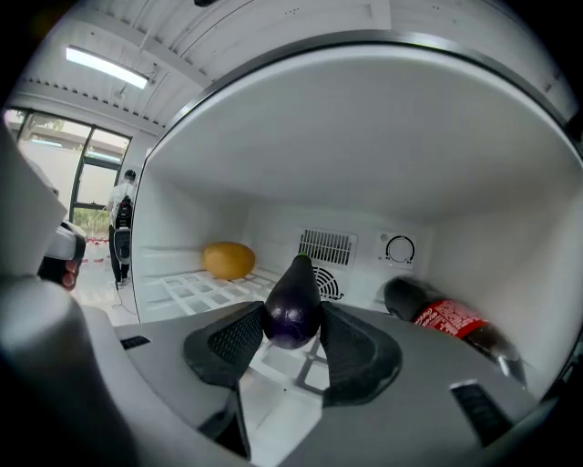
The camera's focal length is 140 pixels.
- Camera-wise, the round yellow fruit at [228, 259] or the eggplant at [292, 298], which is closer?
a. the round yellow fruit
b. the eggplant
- b.
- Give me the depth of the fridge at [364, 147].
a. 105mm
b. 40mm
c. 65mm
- c.
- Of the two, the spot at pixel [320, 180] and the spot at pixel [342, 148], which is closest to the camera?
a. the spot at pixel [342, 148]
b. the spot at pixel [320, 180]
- a.
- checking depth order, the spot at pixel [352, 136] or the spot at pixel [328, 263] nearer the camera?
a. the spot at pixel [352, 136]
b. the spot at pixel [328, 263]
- a.
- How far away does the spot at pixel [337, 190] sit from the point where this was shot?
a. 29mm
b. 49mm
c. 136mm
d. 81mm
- c.
